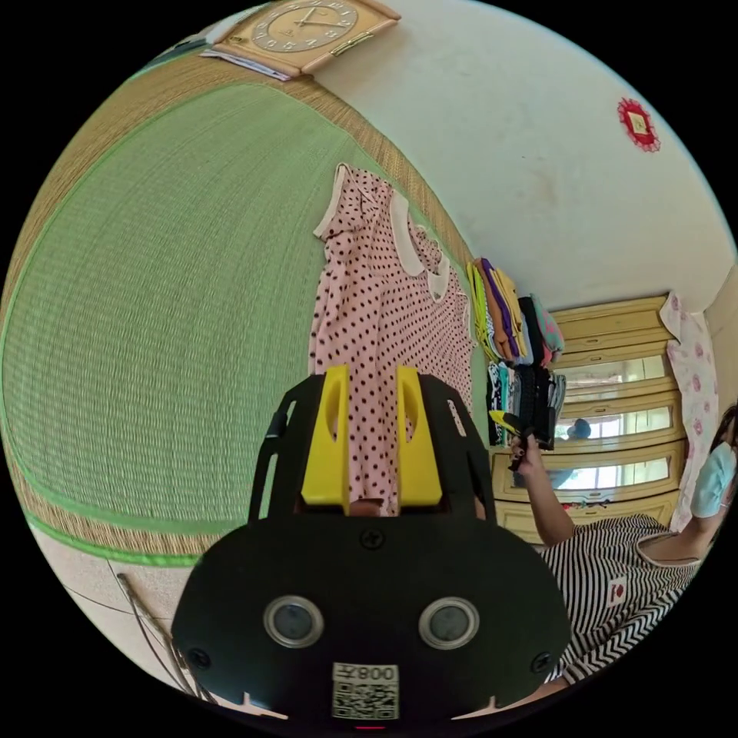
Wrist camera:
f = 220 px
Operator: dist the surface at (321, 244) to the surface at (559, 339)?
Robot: 1.29 meters
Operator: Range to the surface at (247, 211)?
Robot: 0.18 meters
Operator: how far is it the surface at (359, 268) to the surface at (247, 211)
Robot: 0.17 meters
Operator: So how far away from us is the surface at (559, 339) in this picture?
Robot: 0.92 meters
